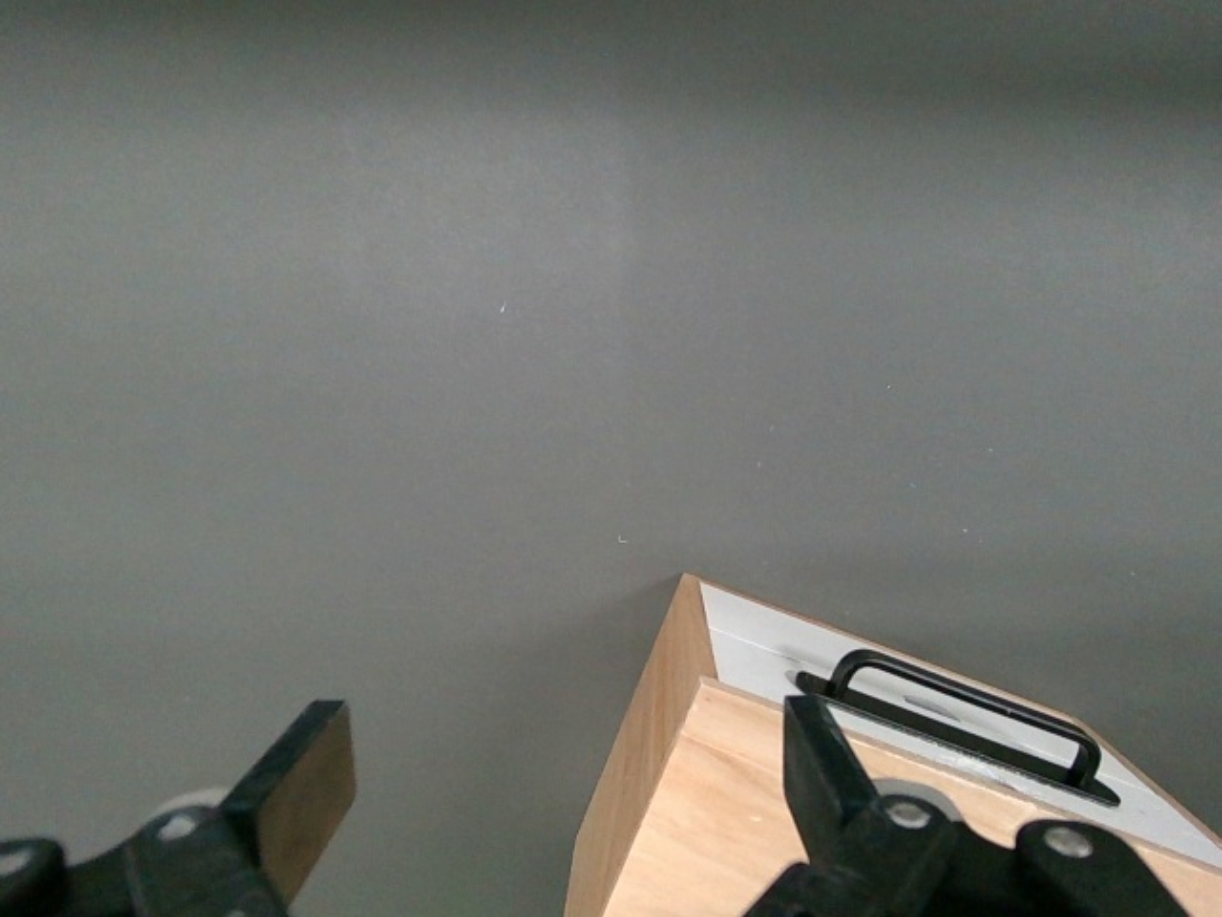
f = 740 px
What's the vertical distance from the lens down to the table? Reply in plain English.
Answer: The camera is at 0.582 m.
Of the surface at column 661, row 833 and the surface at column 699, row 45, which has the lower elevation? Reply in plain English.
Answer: The surface at column 699, row 45 is lower.
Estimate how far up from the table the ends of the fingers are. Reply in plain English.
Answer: The tips are 0.429 m up.
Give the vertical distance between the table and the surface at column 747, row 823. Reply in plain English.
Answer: Its height is 0.211 m.
